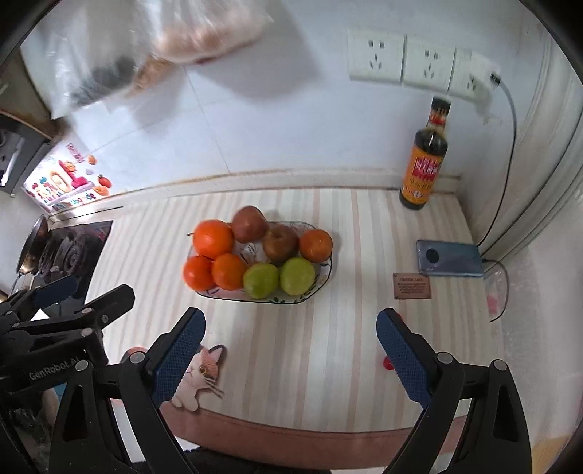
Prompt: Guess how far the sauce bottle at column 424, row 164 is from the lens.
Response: 13 inches

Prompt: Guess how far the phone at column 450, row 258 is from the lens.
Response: 14 inches

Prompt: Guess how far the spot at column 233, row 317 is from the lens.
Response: 15 inches

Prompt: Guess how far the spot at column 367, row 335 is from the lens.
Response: 13 inches

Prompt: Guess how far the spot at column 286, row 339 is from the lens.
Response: 14 inches

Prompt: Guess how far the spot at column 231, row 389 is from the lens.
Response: 12 inches

